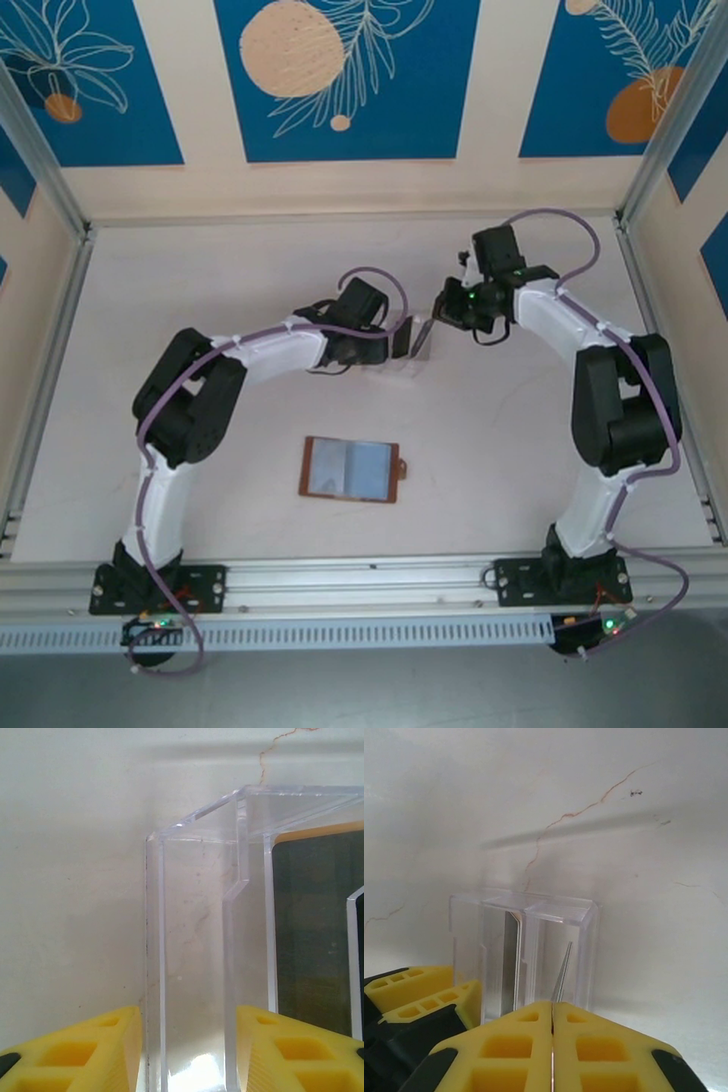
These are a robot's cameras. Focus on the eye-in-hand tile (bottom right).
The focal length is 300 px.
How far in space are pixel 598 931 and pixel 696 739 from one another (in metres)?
0.112

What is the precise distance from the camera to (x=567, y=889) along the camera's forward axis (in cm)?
19.0

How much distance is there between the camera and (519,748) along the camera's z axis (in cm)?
20.1

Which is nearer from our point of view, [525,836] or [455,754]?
[525,836]

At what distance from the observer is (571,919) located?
18.2 cm

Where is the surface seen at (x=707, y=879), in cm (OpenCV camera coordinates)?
(8.1, -1.5, 14.7)

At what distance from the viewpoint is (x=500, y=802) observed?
0.213m

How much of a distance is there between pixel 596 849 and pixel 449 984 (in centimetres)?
14.6

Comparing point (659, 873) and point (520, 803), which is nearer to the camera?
point (659, 873)

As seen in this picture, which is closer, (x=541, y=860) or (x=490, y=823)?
(x=541, y=860)

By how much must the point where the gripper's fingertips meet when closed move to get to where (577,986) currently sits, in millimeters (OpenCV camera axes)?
(17, 14, 92)

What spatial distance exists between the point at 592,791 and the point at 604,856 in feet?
0.128

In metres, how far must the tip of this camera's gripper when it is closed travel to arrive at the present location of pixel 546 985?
0.107

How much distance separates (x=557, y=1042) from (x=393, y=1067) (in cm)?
12.3

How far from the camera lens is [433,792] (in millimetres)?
250

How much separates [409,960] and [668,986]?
0.236 meters

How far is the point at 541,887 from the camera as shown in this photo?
0.200m

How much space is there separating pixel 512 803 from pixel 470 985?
12.6 centimetres

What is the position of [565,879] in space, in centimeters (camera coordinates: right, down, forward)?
(1.3, -1.9, 19.0)

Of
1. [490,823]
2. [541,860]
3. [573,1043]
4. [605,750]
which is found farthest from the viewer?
[490,823]

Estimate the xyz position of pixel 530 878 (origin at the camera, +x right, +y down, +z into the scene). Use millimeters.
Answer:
(-11, -22, 204)

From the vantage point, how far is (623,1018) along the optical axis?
0.177 metres

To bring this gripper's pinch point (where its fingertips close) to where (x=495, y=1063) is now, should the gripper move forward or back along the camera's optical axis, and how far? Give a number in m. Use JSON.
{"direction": "back", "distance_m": 0.035}

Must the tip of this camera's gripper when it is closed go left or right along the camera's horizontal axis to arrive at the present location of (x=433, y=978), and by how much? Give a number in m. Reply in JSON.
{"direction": "left", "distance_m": 0.083}

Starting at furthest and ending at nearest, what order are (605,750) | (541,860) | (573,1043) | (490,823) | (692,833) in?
(490,823) > (541,860) > (605,750) > (692,833) > (573,1043)

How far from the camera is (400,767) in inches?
10.70

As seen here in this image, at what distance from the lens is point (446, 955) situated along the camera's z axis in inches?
10.14
